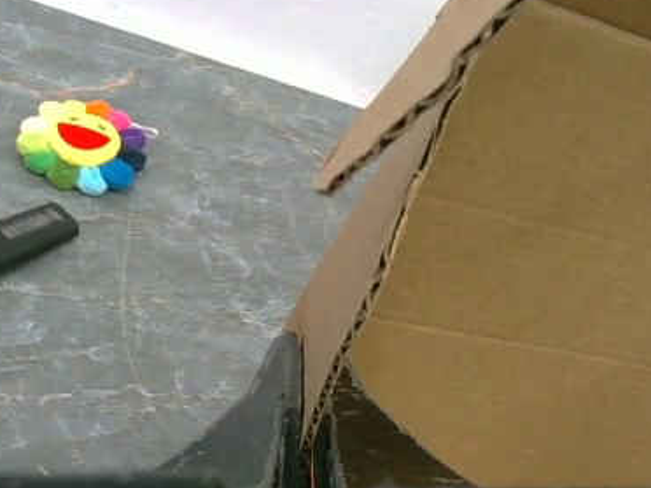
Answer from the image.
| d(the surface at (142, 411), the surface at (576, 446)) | 19 centimeters. |
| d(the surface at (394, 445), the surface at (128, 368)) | 25 centimeters. |
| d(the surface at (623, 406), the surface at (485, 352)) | 5 centimeters. |
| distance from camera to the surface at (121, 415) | 30 centimeters. |
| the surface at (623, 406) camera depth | 19 centimeters. |
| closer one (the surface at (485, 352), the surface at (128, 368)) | The surface at (485, 352). |
